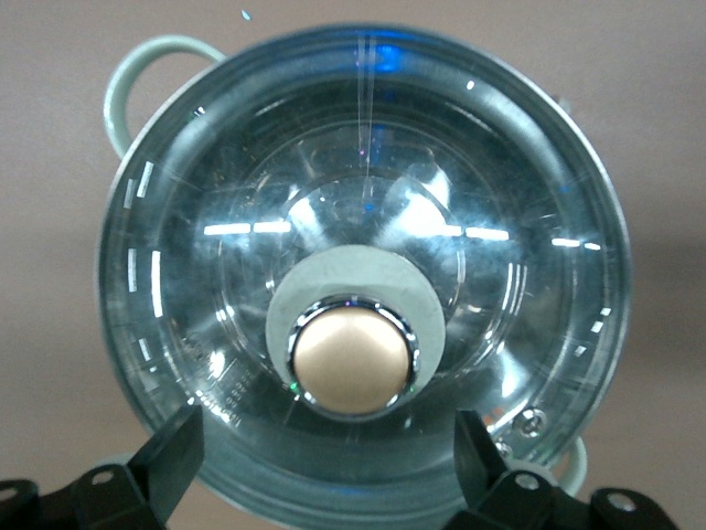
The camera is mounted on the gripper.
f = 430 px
Can you tell me how I should move the hand, sideways, vertically and forward or back, to get to the copper-coloured knob, in inches?

0.4 in right, 1.4 in up, 1.0 in back.

